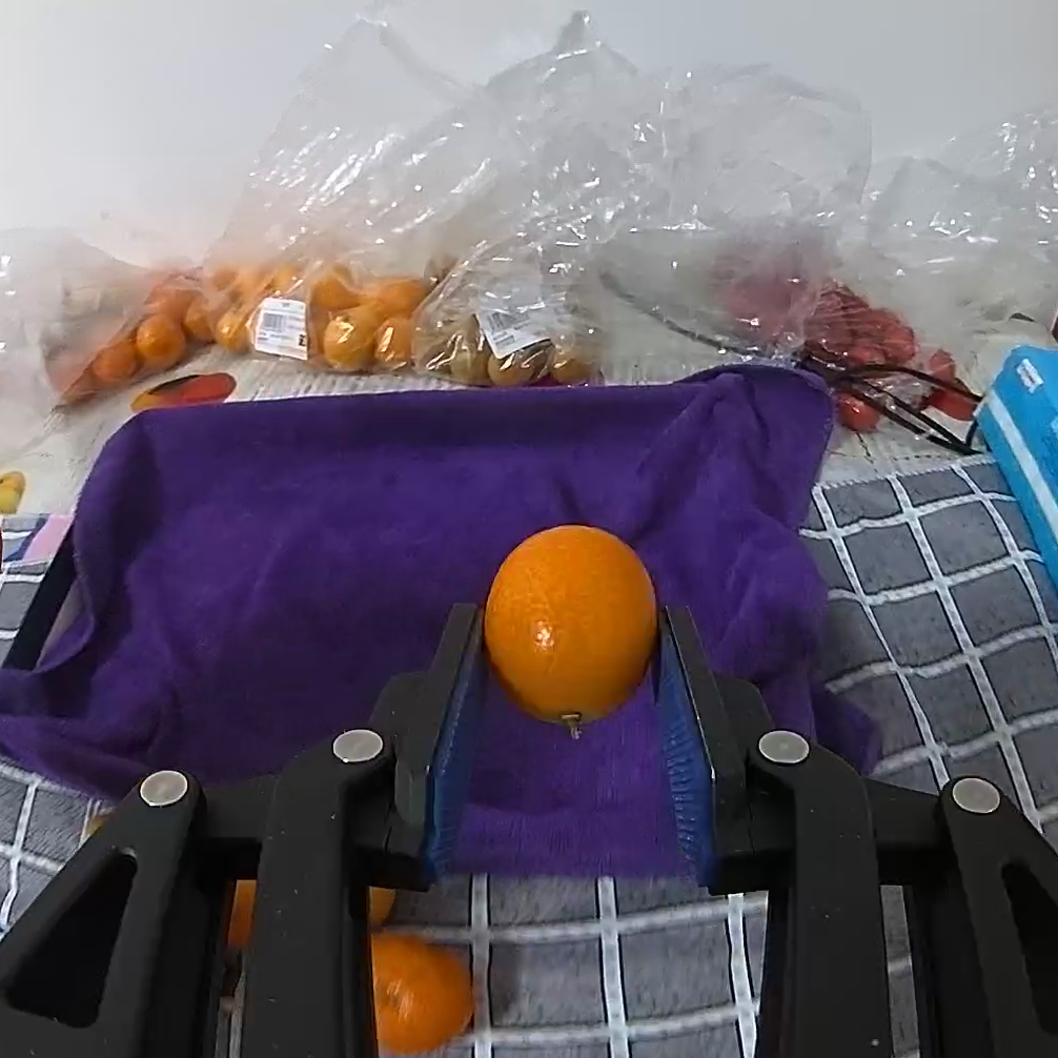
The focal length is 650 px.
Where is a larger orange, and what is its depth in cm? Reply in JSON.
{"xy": [572, 605], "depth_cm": 10.6}
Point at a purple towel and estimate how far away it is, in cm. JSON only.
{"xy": [263, 557], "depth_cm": 28.2}
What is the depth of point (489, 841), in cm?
16.8
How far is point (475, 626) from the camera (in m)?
0.109
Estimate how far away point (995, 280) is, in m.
0.348
